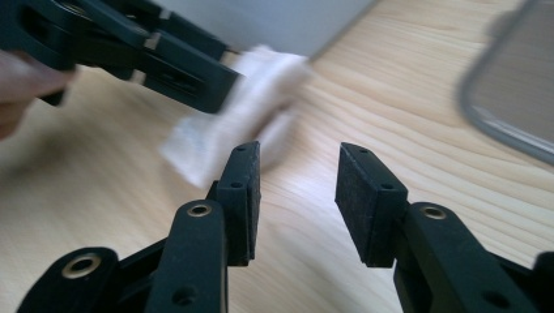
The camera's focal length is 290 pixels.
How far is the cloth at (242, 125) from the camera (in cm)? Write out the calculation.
True span ≈ 8.9 cm
Endpoints: (190, 182), (306, 58)
Apparent span = √((306 − 190)² + (182 − 58)²) = 170 px
Depth = focal length × true span ÷ apparent span = 290 × 8.9 ÷ 170 = 15.2 cm
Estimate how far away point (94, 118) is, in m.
0.20
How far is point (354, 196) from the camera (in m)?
0.09
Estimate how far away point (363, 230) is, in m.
0.08
